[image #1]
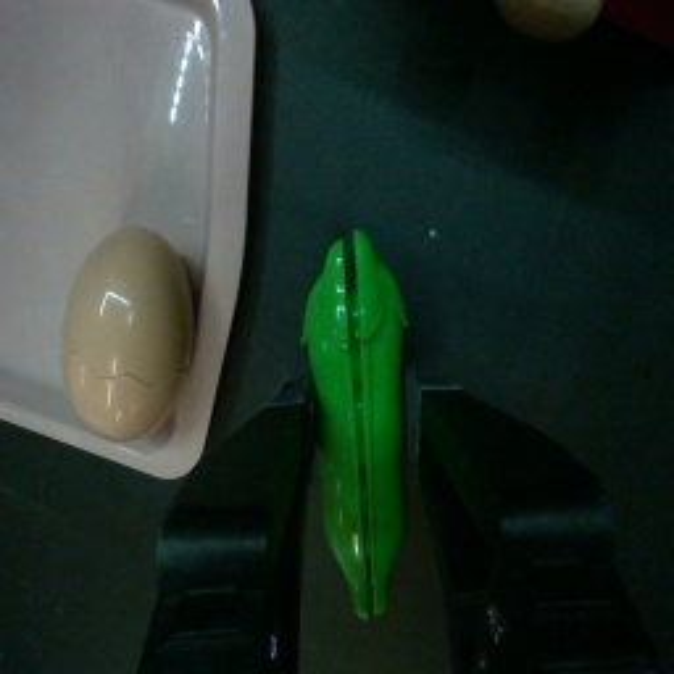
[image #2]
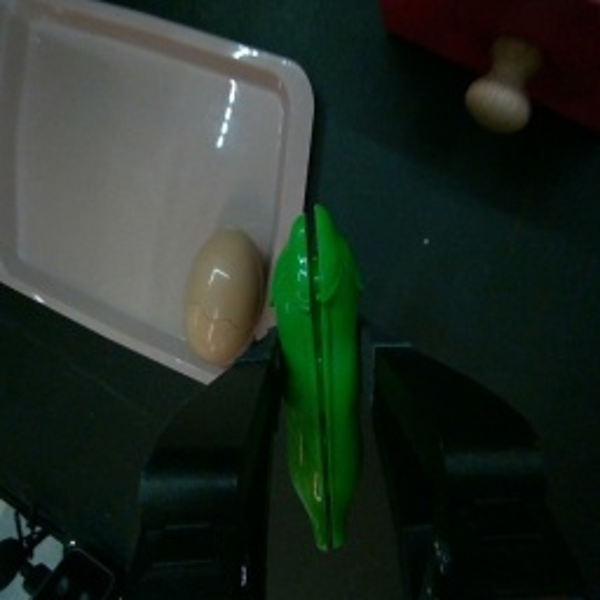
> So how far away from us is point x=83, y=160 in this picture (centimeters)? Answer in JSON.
{"estimate_cm": 25.1}
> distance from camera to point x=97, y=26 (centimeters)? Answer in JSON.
{"estimate_cm": 23.1}
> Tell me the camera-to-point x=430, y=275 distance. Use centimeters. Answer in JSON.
{"estimate_cm": 20.3}
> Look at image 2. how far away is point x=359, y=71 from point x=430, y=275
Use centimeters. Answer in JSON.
{"estimate_cm": 9.2}
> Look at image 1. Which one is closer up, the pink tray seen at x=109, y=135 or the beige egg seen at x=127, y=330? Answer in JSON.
{"estimate": "beige egg"}
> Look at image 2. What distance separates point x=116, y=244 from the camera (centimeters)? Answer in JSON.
{"estimate_cm": 25.1}
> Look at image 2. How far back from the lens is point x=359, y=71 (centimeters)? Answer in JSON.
{"estimate_cm": 20.1}
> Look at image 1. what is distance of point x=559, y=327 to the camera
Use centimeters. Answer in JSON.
{"estimate_cm": 13.9}
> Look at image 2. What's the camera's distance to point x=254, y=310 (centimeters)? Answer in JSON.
{"estimate_cm": 20.2}
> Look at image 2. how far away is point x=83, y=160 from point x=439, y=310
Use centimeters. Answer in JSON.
{"estimate_cm": 24.4}
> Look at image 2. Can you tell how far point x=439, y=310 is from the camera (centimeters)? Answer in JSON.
{"estimate_cm": 20.3}
